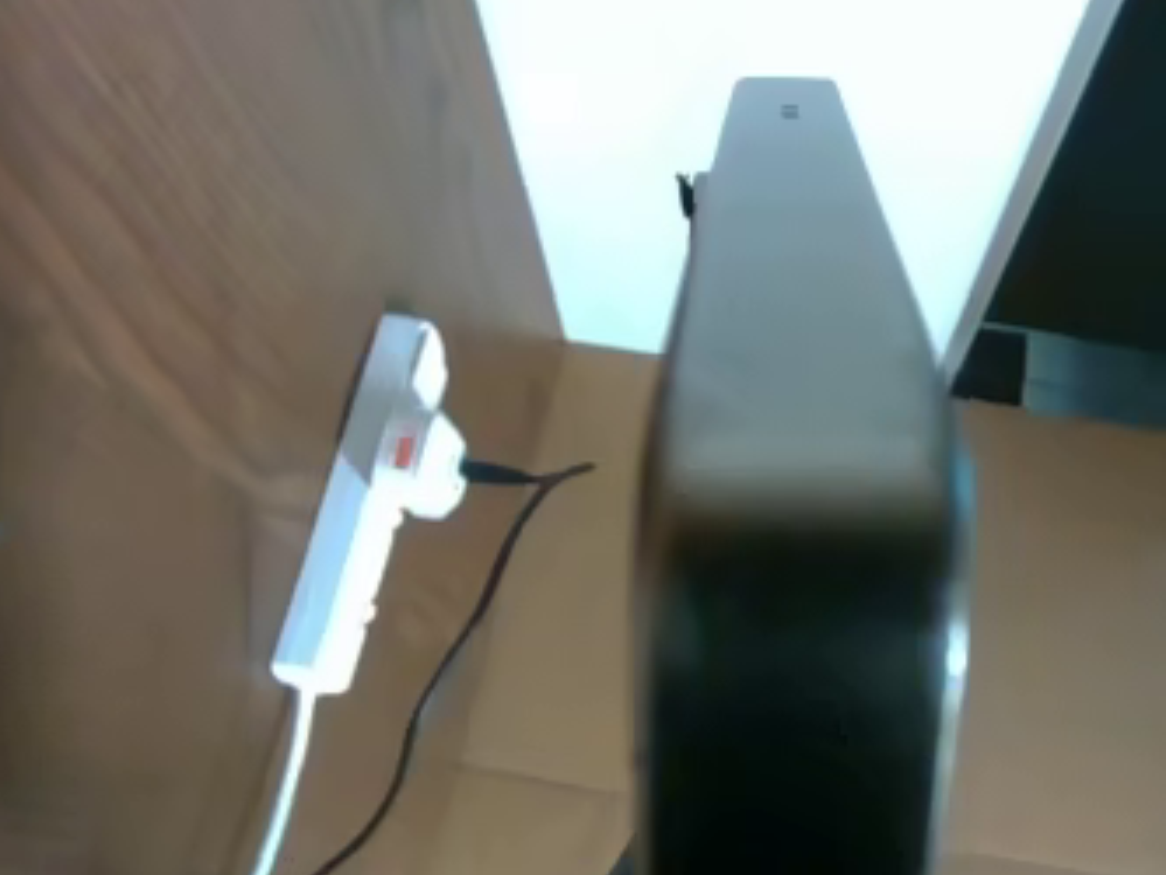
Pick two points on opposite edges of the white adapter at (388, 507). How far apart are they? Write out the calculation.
Physical size ≈ 19.9 cm
Edges: (331, 692), (440, 341)
Size in pixels = √((440 − 331)² + (692 − 341)²) = 368 px
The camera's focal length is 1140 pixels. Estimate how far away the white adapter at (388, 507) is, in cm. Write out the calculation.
Distance = focal length × physical size / size in pixels = 1140 × 19.9 / 368 = 61.6 cm
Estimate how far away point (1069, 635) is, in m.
1.035
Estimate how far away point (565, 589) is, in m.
1.040
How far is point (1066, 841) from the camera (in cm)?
97.0
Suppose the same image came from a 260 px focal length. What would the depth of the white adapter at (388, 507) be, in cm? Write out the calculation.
Distance = focal length × physical size / size in pixels = 260 × 19.9 / 368 = 14.1 cm
